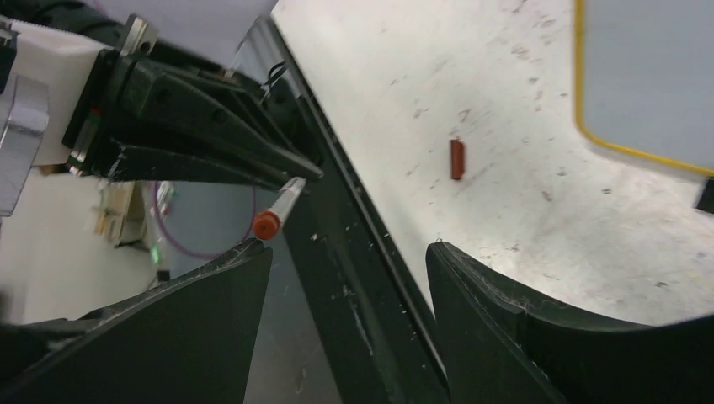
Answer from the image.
(1) how far sideways is the marker seen at (271, 218) from the tool tip
Solution: To be in line with the marker seen at (271, 218), the fingertips should slide 2.9 centimeters left.
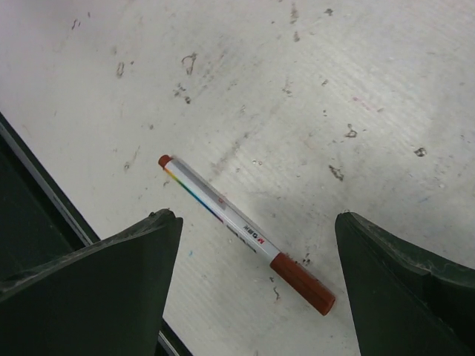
(2) how far sideways is the marker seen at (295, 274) from the tool tip
Solution: To be in line with the marker, the fingertips should slide 2.1 centimeters right.
